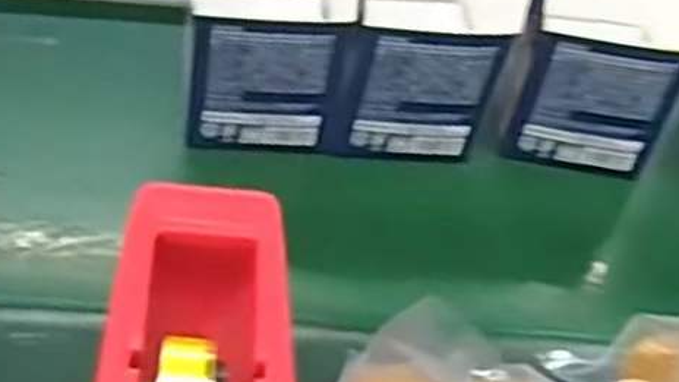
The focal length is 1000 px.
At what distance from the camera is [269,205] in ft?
1.285

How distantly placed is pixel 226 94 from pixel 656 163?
294 mm

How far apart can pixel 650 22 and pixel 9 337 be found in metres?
0.398

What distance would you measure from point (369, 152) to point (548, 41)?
0.110 m

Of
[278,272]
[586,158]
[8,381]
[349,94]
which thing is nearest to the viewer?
[278,272]

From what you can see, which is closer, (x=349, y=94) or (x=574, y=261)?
(x=349, y=94)

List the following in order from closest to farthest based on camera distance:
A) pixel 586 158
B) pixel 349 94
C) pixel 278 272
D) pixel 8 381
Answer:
pixel 278 272
pixel 8 381
pixel 349 94
pixel 586 158

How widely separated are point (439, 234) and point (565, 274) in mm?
77

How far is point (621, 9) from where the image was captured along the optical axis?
59.6cm

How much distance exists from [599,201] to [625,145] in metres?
0.037

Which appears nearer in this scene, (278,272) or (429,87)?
(278,272)

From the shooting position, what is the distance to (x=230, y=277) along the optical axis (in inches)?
15.20

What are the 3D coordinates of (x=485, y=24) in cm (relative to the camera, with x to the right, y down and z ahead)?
(8.4, -9.7, 58.7)

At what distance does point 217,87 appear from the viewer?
20.14 inches

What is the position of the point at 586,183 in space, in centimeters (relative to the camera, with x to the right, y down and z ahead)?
(13.7, -0.5, 58.5)

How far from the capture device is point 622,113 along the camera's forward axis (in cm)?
55.2

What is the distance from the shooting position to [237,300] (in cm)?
38.4

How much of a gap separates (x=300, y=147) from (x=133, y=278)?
20.6 cm

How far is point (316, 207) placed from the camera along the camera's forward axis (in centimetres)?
56.9

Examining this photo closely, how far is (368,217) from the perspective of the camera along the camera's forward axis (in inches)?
22.70

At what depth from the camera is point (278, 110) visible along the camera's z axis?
53.4 centimetres

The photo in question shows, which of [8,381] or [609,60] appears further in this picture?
[609,60]

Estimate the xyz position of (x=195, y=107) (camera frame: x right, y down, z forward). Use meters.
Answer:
(-0.075, -0.043, 0.519)
